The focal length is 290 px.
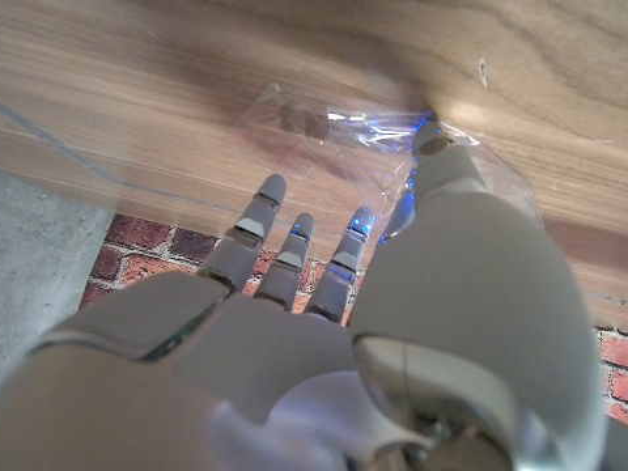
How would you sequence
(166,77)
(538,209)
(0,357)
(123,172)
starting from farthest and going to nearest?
(0,357) > (123,172) > (538,209) > (166,77)

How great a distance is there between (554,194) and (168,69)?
0.692ft

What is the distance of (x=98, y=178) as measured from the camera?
14.96 inches

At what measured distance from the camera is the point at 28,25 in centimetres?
14.1

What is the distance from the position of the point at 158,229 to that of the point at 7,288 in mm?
233

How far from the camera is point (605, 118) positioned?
0.100 metres

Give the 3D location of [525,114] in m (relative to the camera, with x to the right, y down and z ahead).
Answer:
(0.084, -0.044, 0.109)

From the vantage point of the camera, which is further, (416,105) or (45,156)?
(45,156)

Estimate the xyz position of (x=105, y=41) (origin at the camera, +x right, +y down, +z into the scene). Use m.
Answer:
(-0.089, -0.077, 0.137)

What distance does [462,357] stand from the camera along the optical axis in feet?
0.144

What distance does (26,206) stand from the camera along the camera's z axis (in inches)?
20.95

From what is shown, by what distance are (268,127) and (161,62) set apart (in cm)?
5.3

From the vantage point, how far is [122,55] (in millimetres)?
144

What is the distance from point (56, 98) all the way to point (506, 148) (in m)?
0.264

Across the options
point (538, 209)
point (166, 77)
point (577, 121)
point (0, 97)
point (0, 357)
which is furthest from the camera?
point (0, 357)

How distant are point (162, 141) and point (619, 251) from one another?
0.357 m

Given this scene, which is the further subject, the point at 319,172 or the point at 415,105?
the point at 319,172

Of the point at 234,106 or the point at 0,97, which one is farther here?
the point at 0,97

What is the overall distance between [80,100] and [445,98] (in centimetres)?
21.3

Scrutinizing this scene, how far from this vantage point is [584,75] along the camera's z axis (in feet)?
0.286

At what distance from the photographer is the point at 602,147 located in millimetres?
113

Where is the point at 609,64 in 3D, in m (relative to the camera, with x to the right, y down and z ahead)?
(0.090, -0.048, 0.082)

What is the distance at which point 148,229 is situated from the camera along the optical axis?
0.618 meters
